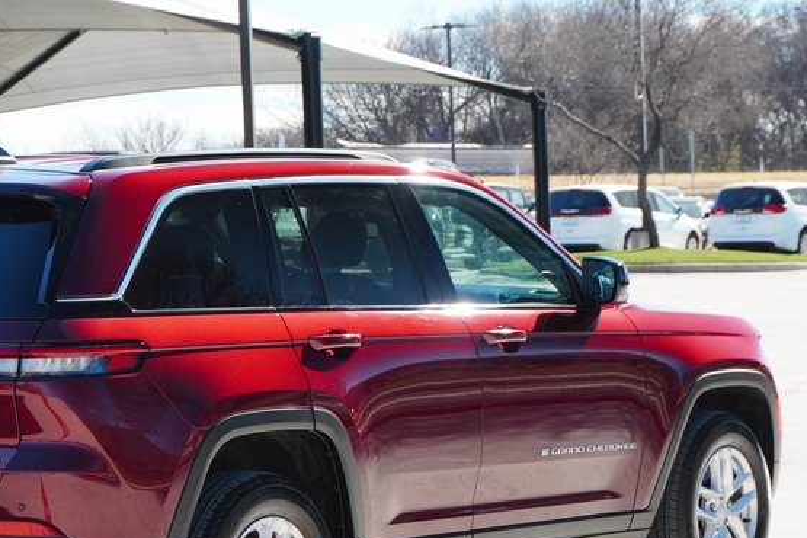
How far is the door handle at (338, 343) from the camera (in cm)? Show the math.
Opposite edges: (308, 345), (362, 338)
True size: about 17.7 cm
Size in the image = sqrt((362 - 308)^2 + (345 - 338)^2) = 54 px
Focal length: about 3020 px
Distance from the camera = focal length * true size / size in the image = 3020 * 17.7 / 54 = 989.9 cm
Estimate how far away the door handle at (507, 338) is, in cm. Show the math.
Opposite edges: (482, 331), (526, 344)
True size: about 15.7 cm
Size in the image = sqrt((526 - 482)^2 + (344 - 331)^2) = 46 px
Distance from the camera = focal length * true size / size in the image = 3020 * 15.7 / 46 = 1030.7 cm
